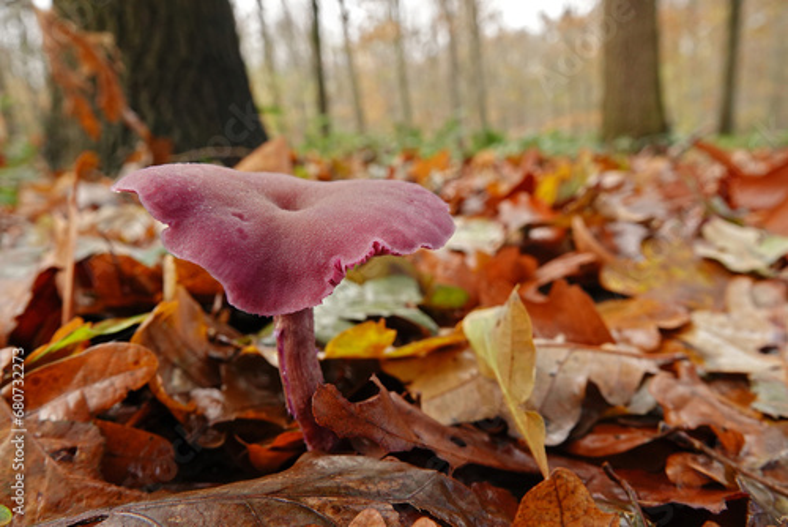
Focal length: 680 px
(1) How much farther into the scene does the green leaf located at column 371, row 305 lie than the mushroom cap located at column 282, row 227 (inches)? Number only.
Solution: 2.2
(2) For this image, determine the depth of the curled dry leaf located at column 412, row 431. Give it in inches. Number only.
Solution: 4.5
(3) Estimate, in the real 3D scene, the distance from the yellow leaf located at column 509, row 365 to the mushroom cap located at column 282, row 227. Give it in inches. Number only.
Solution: 1.8
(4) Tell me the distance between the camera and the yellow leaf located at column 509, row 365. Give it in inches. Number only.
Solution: 4.6
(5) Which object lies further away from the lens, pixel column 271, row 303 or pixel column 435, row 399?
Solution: pixel column 435, row 399
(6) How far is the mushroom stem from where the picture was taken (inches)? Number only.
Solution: 4.5
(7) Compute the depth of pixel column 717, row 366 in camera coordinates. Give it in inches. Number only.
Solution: 5.8
